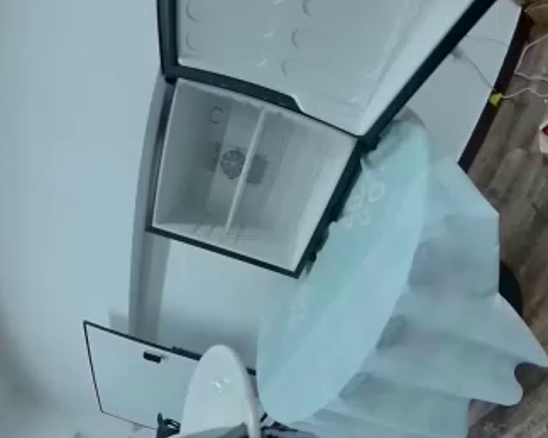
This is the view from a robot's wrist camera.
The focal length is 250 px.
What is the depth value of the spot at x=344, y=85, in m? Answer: 0.457 m
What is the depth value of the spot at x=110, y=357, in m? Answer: 1.250 m
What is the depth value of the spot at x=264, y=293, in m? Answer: 1.403 m
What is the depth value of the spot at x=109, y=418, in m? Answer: 1.797 m
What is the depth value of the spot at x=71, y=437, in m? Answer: 1.575 m
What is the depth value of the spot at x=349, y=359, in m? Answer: 0.352 m
